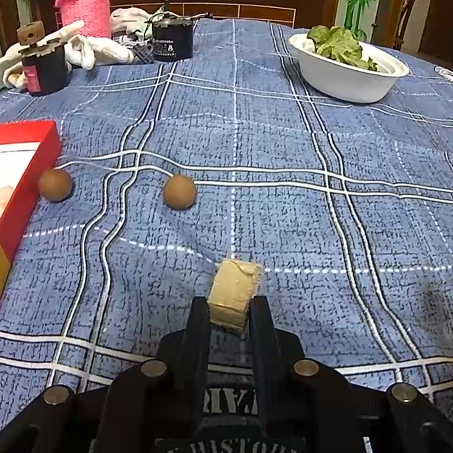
[request] From end to end, how long is the pale tan chunk? Report lengths in centimeters. Round it. Number only.
[reply] 3
[request] When you look at this photo, can you tell me which of the two, the tabletop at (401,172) or the pale tan chunk, is positioned farther away from the camera that took it?
[reply] tabletop
[request] The pale tan chunk less wide than 3.6 cm?
[reply] yes
